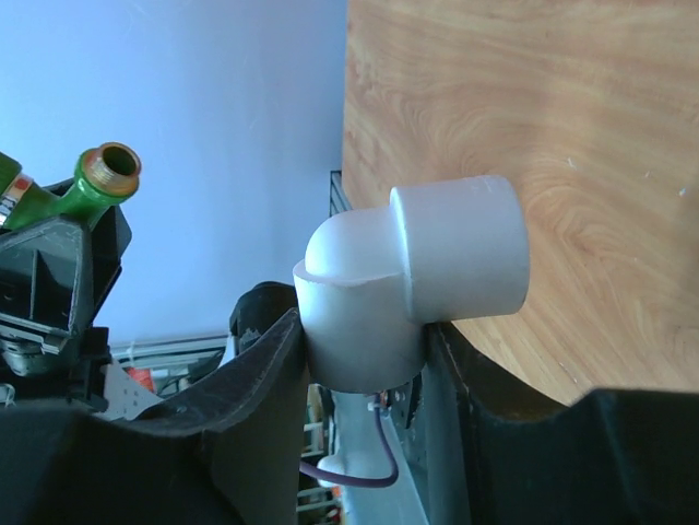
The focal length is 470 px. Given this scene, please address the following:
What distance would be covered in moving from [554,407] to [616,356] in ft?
0.399

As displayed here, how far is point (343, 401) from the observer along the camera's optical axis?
75.2 cm

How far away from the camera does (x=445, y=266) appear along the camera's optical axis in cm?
10.9

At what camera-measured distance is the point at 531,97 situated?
20.9 centimetres

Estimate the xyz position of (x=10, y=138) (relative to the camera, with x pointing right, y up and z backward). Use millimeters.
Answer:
(-426, 156, -599)

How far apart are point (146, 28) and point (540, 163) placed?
21.20 inches

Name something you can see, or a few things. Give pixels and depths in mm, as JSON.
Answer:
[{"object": "white elbow pipe fitting", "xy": [405, 279], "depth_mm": 111}, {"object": "green faucet", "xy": [28, 191], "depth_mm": 239}]

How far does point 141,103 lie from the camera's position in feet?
1.991

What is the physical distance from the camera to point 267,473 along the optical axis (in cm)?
8.2

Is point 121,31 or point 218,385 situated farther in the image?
point 121,31

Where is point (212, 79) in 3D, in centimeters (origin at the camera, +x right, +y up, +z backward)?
(-17.6, 23.6, -60.8)

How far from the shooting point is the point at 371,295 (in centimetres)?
11.2

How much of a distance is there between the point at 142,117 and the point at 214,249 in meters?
0.217

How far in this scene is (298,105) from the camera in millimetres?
646

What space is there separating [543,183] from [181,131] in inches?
21.58

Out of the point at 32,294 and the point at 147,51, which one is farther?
the point at 147,51

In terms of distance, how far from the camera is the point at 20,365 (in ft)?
1.151

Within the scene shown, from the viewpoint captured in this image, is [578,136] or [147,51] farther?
[147,51]
